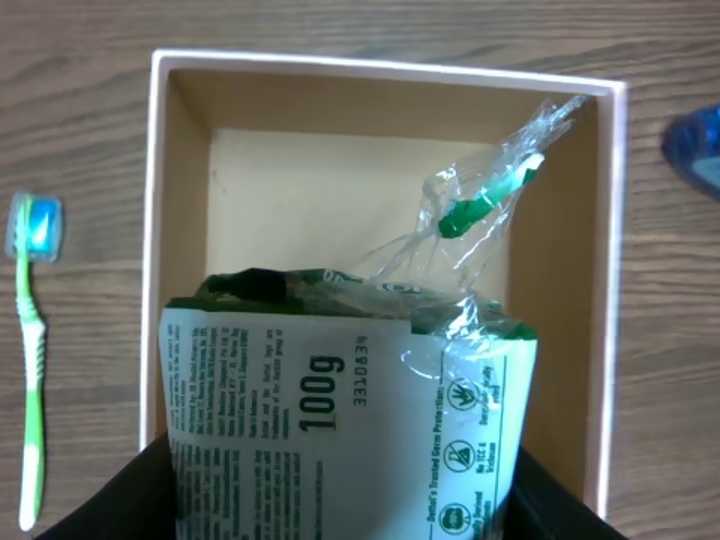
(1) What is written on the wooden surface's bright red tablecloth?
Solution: There is no red tablecloth; the surface is bare brown-grey wood grain.
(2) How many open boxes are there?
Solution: Just one
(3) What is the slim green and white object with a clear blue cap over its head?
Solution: Toothbrush
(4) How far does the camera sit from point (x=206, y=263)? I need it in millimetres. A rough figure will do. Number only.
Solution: 282
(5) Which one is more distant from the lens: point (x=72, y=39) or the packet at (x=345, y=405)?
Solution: point (x=72, y=39)
